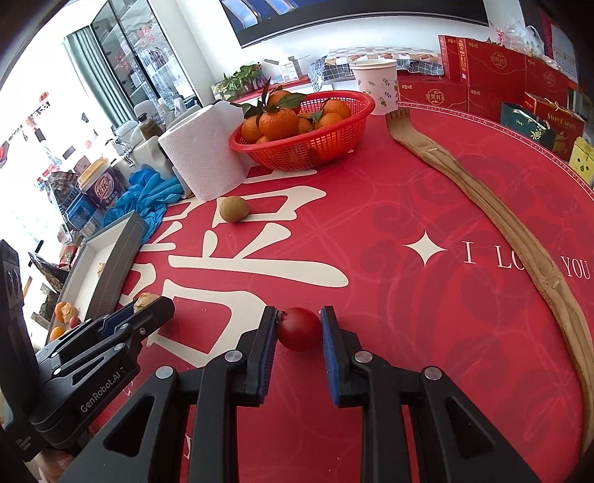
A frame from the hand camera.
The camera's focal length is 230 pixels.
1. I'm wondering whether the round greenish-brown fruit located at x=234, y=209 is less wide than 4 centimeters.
yes
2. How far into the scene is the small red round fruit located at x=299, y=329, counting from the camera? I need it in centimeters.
approximately 11 centimeters
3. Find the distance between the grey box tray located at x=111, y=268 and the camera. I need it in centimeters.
approximately 20 centimeters
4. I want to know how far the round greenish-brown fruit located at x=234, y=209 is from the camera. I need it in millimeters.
approximately 197 millimeters
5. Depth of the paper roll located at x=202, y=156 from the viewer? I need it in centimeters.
approximately 22 centimeters
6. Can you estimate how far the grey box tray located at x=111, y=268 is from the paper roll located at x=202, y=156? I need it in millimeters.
approximately 168 millimeters
